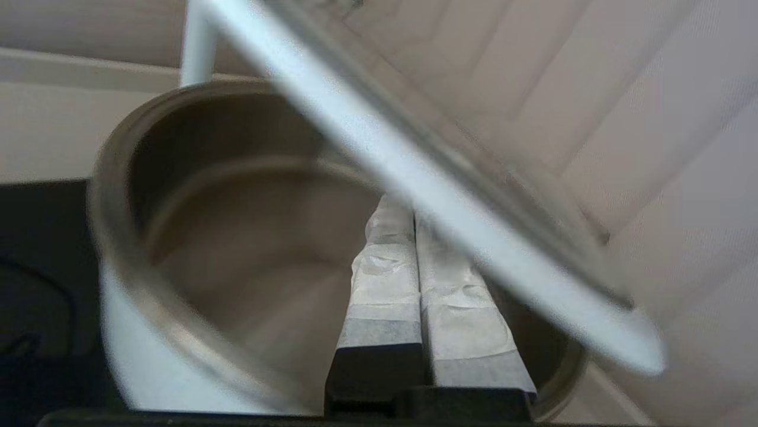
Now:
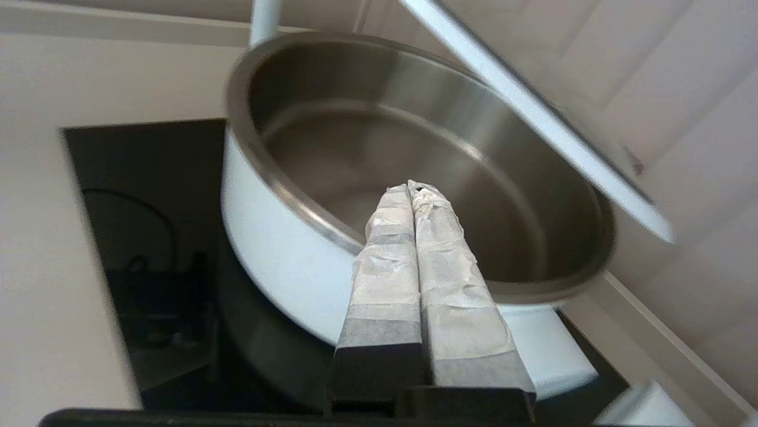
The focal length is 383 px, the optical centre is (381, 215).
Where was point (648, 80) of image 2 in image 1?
[608, 139]
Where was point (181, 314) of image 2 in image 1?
out of view
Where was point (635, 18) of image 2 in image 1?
[589, 74]
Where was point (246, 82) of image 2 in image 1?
[126, 144]
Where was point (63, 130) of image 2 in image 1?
out of view
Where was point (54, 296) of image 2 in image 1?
out of view
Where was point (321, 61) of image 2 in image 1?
[248, 115]
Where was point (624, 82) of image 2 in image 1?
[583, 139]
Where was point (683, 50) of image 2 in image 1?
[641, 108]
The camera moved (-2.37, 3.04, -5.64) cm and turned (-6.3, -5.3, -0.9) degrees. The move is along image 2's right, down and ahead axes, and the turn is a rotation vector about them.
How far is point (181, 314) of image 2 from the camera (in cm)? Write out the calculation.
In image 1: out of view, so can't triangulate
Estimated depth ≈ 25.4 cm
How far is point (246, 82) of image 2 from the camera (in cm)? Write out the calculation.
In image 1: (126, 144)
Lens distortion: small
Without the rotation = (126, 144) rotated by (6.3, 5.3, 0.9) degrees = (170, 101)
Disparity in x = 170 - 246 = -76 px
Pixels from centre = 170 - 381 = -211 px
Depth = (focal length · move right - pixels from centre · move ahead) / disparity = (383 · (-2.37) - (-211) · (-5.64)) / (-76) = (-907.71 - 1190.04) / (-76) = -2097.75 / (-76) = 27.6 cm
